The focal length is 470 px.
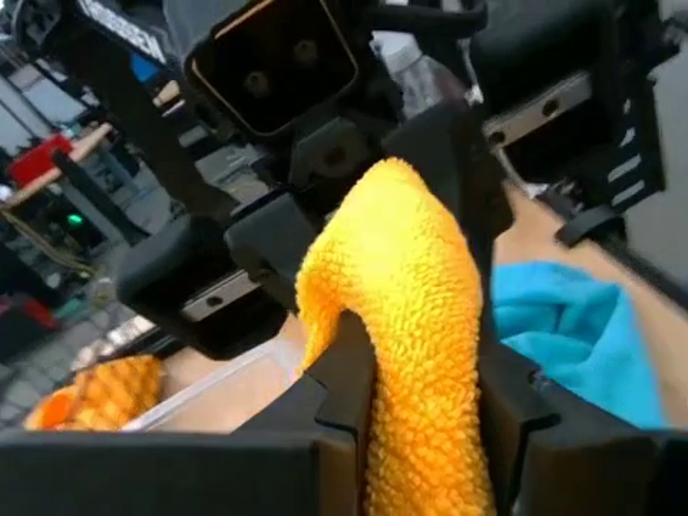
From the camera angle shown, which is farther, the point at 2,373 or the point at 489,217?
the point at 2,373

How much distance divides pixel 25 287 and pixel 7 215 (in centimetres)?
67.5

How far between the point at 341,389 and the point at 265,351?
23.8cm

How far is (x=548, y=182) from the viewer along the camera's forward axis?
0.569 feet

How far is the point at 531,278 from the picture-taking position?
358 millimetres

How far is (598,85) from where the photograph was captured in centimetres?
14.9

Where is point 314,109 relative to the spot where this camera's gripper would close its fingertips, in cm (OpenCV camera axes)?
(-2.6, -7.2, 5.5)

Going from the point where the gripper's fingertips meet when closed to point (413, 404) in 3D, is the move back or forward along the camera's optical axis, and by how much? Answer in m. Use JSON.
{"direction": "back", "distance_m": 0.033}

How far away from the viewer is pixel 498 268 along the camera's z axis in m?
0.387

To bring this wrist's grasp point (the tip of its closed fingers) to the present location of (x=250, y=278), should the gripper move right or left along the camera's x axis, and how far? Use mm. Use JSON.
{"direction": "left", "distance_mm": 48}

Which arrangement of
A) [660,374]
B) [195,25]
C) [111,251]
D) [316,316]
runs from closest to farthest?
[316,316]
[195,25]
[660,374]
[111,251]

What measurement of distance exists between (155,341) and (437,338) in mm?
682

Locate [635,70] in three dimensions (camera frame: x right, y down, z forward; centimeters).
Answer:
(37.0, -23.8, 56.8)

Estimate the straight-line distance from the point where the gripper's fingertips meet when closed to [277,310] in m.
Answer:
0.103

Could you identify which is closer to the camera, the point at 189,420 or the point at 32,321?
the point at 189,420

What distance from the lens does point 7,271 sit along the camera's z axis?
12.522ft

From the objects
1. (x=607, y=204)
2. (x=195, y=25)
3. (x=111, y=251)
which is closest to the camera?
(x=195, y=25)

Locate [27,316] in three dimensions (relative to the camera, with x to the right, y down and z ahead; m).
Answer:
(-2.338, 0.431, 3.526)

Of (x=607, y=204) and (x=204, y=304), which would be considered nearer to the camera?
(x=204, y=304)

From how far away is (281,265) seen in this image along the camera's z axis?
0.152 m

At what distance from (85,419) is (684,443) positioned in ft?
1.892

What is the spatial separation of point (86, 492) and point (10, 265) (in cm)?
463.0

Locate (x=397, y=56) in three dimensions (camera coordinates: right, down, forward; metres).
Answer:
(0.051, -0.190, 0.437)

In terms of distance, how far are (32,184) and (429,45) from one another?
4.681 metres

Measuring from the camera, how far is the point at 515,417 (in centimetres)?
6.1

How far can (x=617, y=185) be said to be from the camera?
633mm

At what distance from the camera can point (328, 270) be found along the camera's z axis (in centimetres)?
10.1
